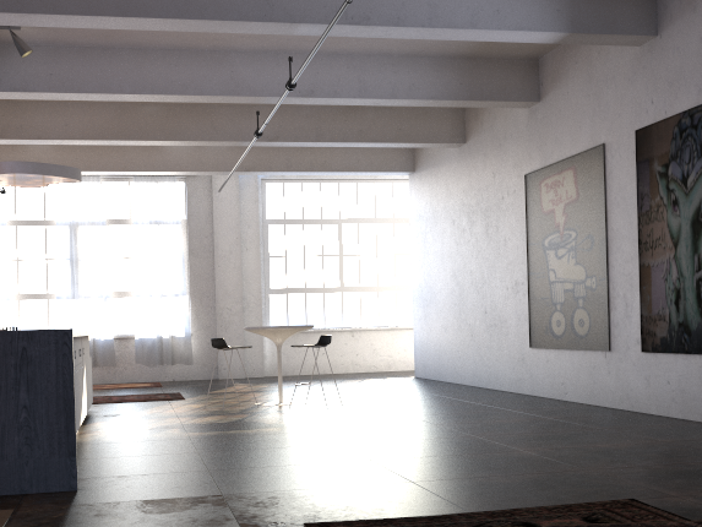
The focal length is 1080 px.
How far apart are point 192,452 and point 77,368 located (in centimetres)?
185

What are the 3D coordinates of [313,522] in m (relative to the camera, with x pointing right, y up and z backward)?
(-0.18, -1.21, -5.03)

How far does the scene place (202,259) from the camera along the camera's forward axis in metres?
20.3

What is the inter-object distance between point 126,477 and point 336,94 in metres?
6.39

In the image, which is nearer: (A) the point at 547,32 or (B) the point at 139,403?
(A) the point at 547,32

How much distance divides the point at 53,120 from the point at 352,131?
13.0 feet

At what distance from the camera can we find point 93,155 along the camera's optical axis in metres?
17.4

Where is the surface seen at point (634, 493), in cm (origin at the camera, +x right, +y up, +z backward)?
(148, -120, -557)

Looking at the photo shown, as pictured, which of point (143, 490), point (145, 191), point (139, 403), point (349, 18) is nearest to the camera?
point (143, 490)

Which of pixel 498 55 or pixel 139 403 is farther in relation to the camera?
pixel 139 403

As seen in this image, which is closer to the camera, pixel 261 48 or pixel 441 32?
pixel 441 32

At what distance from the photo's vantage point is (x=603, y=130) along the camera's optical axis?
11.1 m

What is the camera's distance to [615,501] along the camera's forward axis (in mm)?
5237

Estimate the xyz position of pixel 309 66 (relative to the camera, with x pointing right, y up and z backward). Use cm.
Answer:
(-46, 217, -1225)

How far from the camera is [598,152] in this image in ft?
36.7

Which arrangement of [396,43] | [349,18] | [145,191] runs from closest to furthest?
1. [349,18]
2. [396,43]
3. [145,191]

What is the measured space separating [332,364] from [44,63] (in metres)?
10.4

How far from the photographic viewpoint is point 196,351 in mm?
20203

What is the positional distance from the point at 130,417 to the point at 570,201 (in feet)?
17.6

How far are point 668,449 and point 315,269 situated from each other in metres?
14.0

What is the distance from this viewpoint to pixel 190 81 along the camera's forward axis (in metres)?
12.0

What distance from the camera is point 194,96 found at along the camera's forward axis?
39.4ft

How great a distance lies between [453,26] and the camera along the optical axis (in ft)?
31.3
